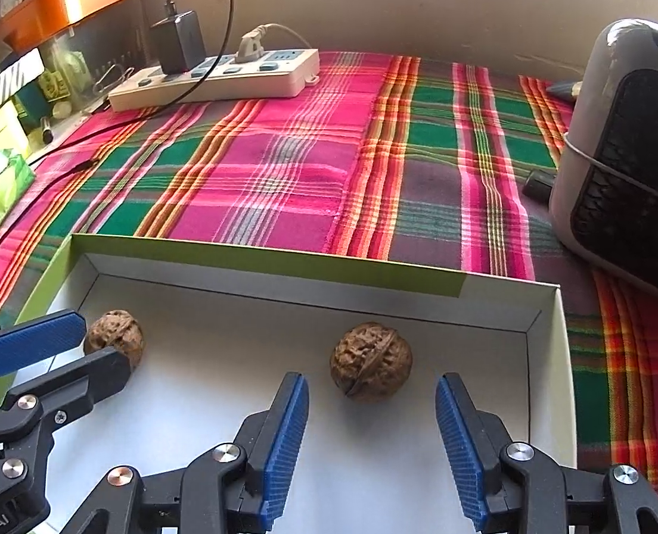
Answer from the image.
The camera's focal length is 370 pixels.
**Question:** How far does the camera sit from the spot at <367, 203>?
**Answer:** 20.7 cm

**Question:** Quick check: how far is the spot at <486, 381> from the spot at <182, 251>?
**Answer:** 14.1 cm

**Question:** Distance, the spot at <399, 317> to the spot at <543, 83>?
**Answer:** 35.3 cm

**Question:** Less than 6.1 cm from the camera: is that where the spot at <624, 180> is? True or false?
**Answer:** False

**Question:** Give me the range from the camera to the spot at <182, 251>.
**Answer:** 15.5 cm

**Question:** Please determine how far apart the spot at <624, 180> and the spot at <186, 25> are.
**Answer:** 40.5 cm

**Question:** what depth is the spot at <543, 83> at
**Answer:** 32.3 cm

